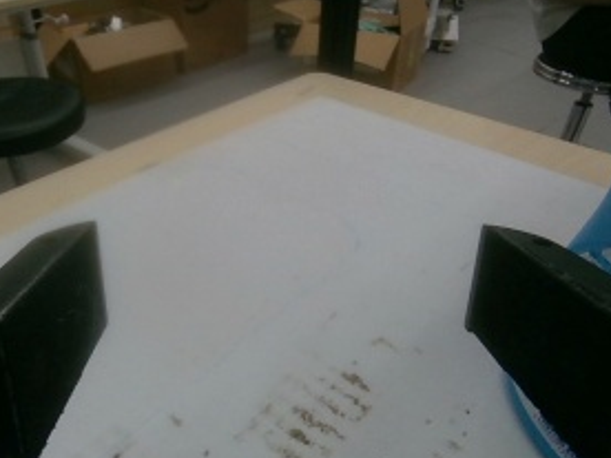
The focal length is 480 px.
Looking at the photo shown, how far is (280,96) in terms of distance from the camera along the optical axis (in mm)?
619

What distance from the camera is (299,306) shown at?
0.30 m

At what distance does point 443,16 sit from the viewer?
3088 mm

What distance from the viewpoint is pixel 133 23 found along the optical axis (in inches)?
93.25

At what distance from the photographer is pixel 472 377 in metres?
0.27

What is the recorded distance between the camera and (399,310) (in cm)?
30.4

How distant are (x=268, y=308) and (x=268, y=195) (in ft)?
0.43

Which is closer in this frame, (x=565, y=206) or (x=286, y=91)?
(x=565, y=206)

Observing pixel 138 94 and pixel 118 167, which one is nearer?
pixel 118 167

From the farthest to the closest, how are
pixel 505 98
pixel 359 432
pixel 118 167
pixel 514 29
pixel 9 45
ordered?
pixel 514 29
pixel 505 98
pixel 9 45
pixel 118 167
pixel 359 432

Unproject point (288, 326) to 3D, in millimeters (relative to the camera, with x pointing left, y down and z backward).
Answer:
(11, 58, -286)

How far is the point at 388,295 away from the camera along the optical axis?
0.32 m

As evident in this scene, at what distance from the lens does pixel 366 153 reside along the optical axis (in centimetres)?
47.3

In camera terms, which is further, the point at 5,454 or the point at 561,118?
the point at 561,118

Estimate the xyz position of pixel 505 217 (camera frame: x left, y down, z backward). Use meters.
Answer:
(-0.153, -0.008, -0.397)

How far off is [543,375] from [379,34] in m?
2.33

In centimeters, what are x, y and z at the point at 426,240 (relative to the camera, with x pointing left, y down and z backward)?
(-8.6, 0.8, -36.5)

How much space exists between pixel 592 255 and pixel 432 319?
0.11m

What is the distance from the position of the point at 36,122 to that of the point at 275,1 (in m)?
2.58

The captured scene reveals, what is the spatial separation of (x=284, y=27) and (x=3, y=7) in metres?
1.99

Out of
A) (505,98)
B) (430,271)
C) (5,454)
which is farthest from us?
(505,98)

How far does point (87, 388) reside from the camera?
0.777 ft

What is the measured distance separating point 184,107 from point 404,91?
109.0cm
